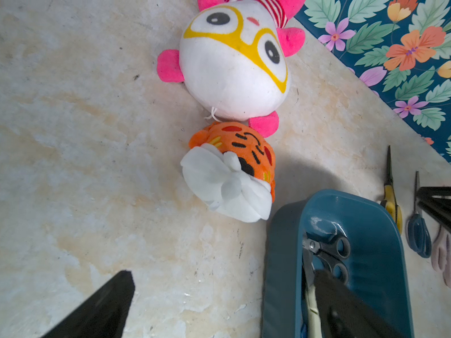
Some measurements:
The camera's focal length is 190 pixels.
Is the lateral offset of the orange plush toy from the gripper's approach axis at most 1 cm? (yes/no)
no

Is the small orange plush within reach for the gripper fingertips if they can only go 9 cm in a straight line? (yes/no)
no

